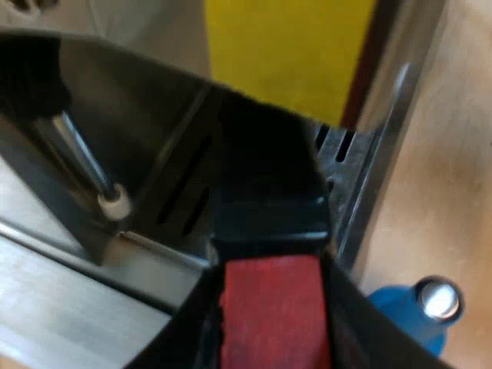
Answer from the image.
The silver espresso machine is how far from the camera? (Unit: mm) The silver espresso machine appears at a camera distance of 222 millimetres.
